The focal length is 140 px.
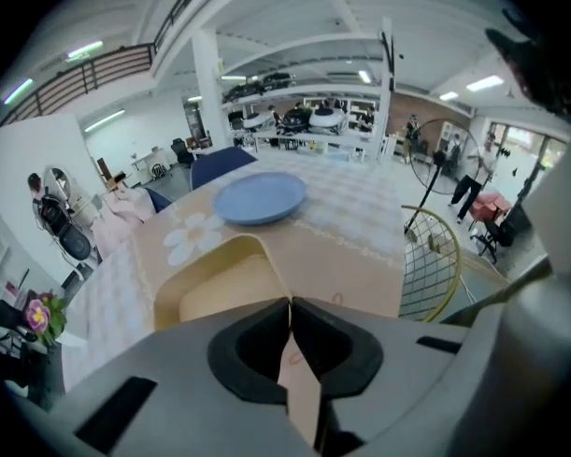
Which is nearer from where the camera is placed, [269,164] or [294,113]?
[269,164]

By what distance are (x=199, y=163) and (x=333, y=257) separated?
703 mm

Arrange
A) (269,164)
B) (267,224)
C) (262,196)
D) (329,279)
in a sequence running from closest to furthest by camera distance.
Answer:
(329,279) < (267,224) < (262,196) < (269,164)

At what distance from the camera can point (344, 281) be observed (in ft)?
0.682

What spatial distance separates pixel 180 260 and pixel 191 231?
0.088 meters

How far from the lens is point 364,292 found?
19.0 cm

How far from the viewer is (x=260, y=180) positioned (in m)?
0.453

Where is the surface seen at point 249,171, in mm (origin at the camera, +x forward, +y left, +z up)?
(575, 152, 246)

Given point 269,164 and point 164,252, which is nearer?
point 164,252

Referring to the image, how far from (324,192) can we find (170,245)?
0.441 m

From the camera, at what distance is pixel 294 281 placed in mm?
216

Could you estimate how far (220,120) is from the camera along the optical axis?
5.198 feet

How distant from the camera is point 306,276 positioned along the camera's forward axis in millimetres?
222

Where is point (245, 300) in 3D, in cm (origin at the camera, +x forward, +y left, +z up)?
(15.4, 4.8, -8.6)

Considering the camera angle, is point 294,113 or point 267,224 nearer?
point 267,224

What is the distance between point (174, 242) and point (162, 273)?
87 millimetres

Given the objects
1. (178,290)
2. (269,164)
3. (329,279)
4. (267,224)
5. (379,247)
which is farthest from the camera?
(269,164)

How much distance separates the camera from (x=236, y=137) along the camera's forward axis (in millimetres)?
1680

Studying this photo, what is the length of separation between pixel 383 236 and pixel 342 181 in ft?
0.857

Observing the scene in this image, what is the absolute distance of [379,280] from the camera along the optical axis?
0.660 ft

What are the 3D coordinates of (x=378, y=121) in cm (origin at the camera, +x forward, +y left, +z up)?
(77.9, -68.4, 79.7)

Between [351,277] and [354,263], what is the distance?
2.9cm

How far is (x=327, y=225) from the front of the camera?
11.96 inches
